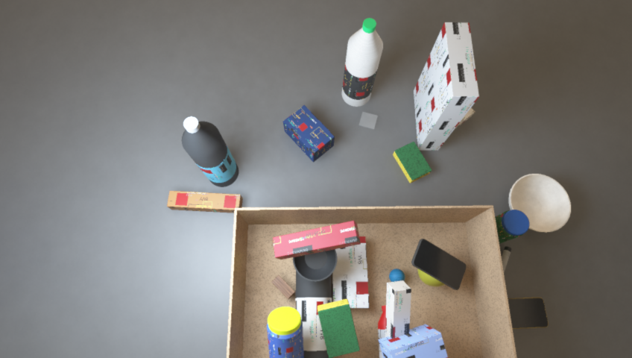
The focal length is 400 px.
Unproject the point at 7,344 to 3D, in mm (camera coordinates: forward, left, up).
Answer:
(980, 765, -411)

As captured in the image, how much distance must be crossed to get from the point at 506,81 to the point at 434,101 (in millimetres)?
386

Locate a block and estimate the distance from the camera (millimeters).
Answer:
(283, 286), 992 millimeters

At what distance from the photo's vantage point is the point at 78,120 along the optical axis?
117.3cm

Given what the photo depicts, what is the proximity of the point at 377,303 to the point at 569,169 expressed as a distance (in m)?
0.675

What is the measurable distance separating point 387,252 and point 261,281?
1.108 ft

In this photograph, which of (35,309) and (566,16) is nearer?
(35,309)

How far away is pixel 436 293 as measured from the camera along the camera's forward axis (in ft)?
3.343

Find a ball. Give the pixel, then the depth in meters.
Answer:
(396, 275), 0.995 meters

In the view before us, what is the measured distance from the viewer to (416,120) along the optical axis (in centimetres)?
116.2

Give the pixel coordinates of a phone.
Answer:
(439, 264)

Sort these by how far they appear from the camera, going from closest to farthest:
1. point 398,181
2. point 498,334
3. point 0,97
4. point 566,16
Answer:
point 498,334, point 398,181, point 0,97, point 566,16

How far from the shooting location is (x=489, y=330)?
0.936 metres

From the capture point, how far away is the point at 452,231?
3.509 ft

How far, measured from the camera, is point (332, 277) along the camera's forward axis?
994 millimetres

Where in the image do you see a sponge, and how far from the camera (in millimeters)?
(338, 328), 870 millimeters

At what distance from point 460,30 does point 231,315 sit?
816 mm

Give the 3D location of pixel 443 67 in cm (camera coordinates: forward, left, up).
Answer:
(92.6, -29.7, 26.1)

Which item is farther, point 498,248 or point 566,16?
point 566,16

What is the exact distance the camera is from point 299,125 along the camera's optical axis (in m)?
1.095

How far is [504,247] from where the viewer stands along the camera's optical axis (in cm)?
105.9
